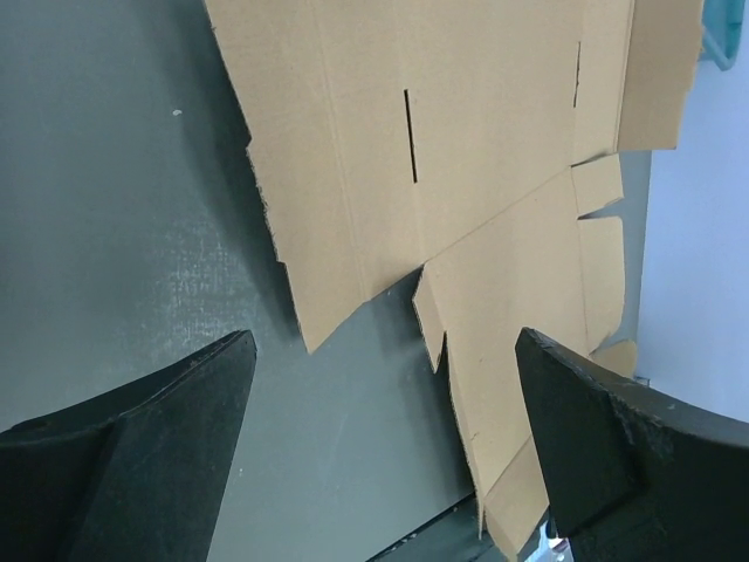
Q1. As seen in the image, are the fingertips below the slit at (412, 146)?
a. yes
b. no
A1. a

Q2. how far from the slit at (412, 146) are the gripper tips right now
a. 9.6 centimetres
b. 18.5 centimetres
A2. b

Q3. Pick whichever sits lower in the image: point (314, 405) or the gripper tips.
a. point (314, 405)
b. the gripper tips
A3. a

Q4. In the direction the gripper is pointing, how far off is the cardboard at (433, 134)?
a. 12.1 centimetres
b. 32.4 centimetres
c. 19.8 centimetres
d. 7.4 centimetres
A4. c

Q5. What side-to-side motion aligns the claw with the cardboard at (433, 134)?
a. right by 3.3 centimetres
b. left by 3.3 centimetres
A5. a

